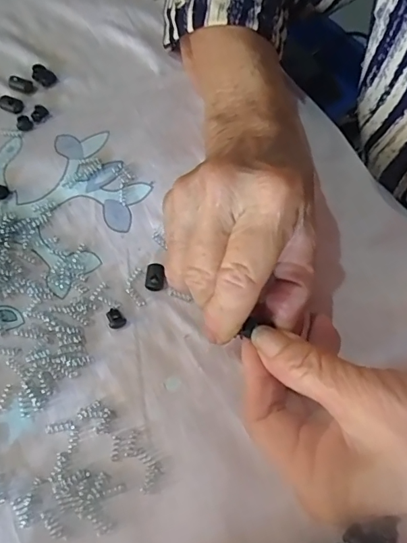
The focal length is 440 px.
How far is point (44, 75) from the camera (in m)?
0.312
